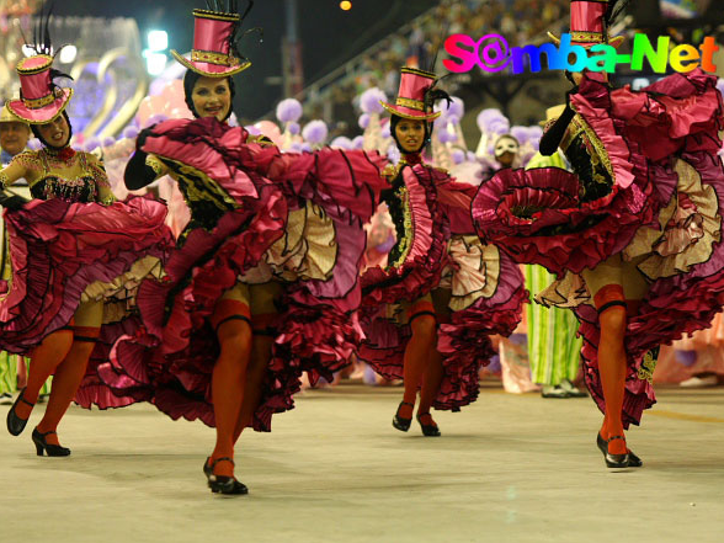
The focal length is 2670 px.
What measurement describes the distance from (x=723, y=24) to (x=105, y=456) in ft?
75.7

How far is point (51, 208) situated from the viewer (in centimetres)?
1153

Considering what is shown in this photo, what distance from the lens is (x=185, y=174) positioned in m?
8.96

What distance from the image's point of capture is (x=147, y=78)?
4939 cm

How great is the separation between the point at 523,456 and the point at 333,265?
7.95 feet

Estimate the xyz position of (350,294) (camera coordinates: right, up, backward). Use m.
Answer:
(-0.04, -0.08, -9.26)

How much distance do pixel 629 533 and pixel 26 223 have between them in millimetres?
4873

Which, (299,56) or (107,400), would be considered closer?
(107,400)

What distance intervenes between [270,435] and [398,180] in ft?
5.32

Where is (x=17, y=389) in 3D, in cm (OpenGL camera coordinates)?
(-252, -86, -1949)

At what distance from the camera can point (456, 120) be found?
23.7 m

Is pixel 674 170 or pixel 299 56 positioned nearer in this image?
pixel 674 170

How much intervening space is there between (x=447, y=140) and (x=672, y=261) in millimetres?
11134

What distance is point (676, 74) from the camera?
10719 millimetres

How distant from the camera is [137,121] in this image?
25463 millimetres

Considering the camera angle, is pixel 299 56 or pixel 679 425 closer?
pixel 679 425

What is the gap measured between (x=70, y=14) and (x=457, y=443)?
5113cm

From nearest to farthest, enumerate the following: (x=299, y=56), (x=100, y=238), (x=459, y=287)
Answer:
(x=100, y=238), (x=459, y=287), (x=299, y=56)

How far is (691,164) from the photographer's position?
34.9ft

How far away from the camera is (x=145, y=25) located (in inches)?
2341

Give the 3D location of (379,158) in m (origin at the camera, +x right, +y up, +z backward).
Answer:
(0.06, 0.40, -9.41)

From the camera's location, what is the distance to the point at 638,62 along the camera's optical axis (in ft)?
104

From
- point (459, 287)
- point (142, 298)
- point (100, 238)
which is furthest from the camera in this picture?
point (459, 287)
